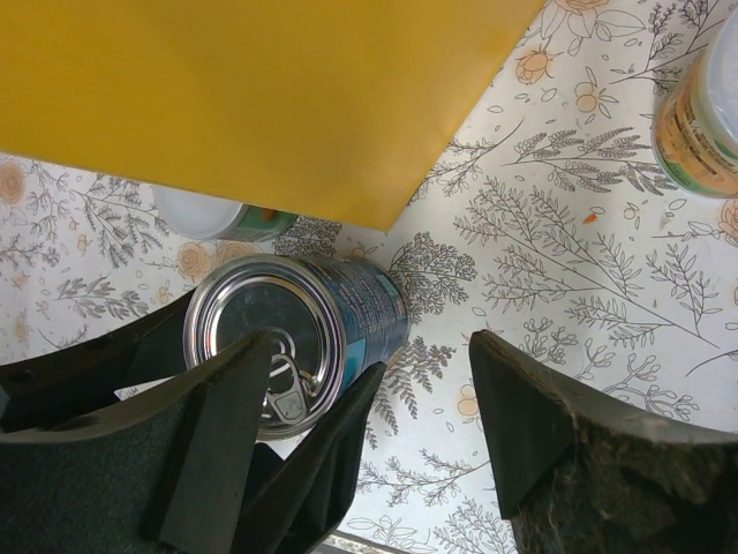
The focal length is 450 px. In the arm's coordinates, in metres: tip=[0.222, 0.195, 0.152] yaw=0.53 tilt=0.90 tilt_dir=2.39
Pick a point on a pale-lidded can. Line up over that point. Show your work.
Pale-lidded can: at (334, 320)
Spot straight below the gripper: (452, 306)
Error right in the picture ≈ -0.031 m
Error up in the picture ≈ 0.001 m
Picture right, in the arm's axes = (cos(yaw), sin(yaw)) = (cos(0.53), sin(0.53)) = (0.863, 0.506)
Picture up, in the arm's axes = (-sin(yaw), cos(yaw)) = (-0.506, 0.863)
Move = error right * picture right + error up * picture up = -0.031 * (0.863, 0.506) + 0.001 * (-0.506, 0.863) = (-0.027, -0.015) m
Goal = tip + move = (0.222, 0.195) + (-0.027, -0.015) = (0.195, 0.180) m
Length of the move = sqrt((-0.027)^2 + (-0.015)^2) = 0.031 m
Lined up before moving (within 0.02 m)? 0.031 >= 0.02, so no
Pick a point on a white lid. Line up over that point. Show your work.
White lid: at (196, 216)
Spot straight below the gripper: (452, 306)
Error right in the picture ≈ -0.137 m
Error up in the picture ≈ 0.055 m
Picture right, in the arm's axes = (cos(yaw), sin(yaw)) = (cos(0.53), sin(0.53)) = (0.863, 0.506)
Picture up, in the arm's axes = (-sin(yaw), cos(yaw)) = (-0.506, 0.863)
Move = error right * picture right + error up * picture up = -0.137 * (0.863, 0.506) + 0.055 * (-0.506, 0.863) = (-0.146, -0.022) m
Goal = tip + move = (0.222, 0.195) + (-0.146, -0.022) = (0.076, 0.173) m
Length of the move = sqrt((-0.146)^2 + (-0.022)^2) = 0.148 m
Lined up before moving (within 0.02 m)? 0.148 >= 0.02, so no
